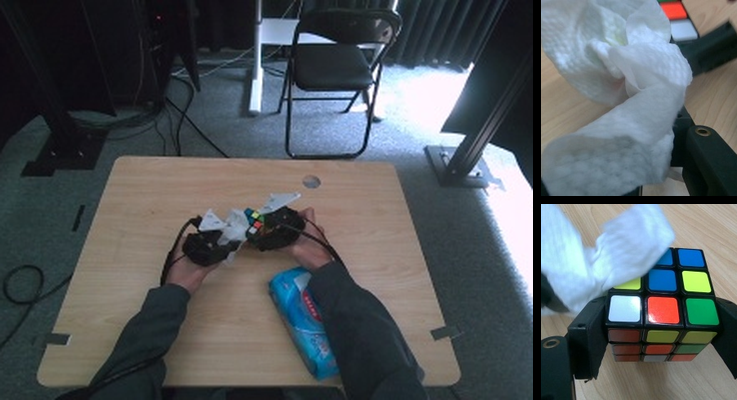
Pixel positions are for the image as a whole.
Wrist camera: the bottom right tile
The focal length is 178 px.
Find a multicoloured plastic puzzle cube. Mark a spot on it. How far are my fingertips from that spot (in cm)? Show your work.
Where the fingertips would meet: pixel (655, 315), depth: about 11.2 cm
Multicoloured plastic puzzle cube: pixel (663, 311), depth: about 7.7 cm
Forward = object depth - fingertip depth = 7.7 - 11.2 = -3.5 cm
Right of the fingertips: about 0.1 cm
Down from the fingertips: about -0.4 cm
Distance = sqrt(forward^2 + right^2 + down^2) = sqrt((-3.5)^2 + 0.1^2 + (-0.4)^2) = 3.5 cm
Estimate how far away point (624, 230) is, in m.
0.105
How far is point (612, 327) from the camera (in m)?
0.072
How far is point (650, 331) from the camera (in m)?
0.076
